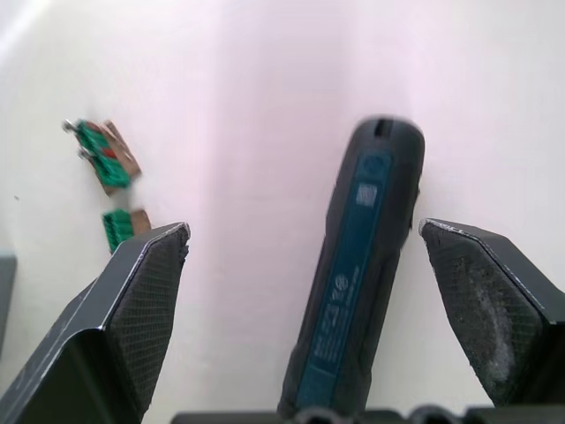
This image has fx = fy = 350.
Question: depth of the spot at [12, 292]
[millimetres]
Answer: 239 mm

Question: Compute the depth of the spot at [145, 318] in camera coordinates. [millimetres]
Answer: 71 mm

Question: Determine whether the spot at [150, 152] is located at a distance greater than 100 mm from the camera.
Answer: yes

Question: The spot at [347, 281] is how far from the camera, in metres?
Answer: 0.142 m

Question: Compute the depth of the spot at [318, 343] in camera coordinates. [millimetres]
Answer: 145 mm

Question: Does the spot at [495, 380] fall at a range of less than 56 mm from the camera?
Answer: no

